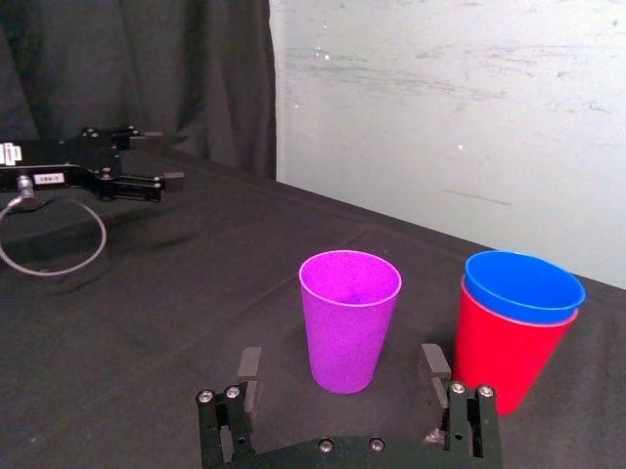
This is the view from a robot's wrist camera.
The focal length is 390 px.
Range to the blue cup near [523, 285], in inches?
About 10.0 in from the camera.

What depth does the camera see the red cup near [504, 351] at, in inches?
The camera is 8.5 in from the red cup near [504, 351].

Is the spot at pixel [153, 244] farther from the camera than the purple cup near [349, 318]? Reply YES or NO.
YES

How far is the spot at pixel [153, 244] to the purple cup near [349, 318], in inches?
They're about 11.8 in apart.

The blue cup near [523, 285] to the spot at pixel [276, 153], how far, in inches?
approx 30.8 in

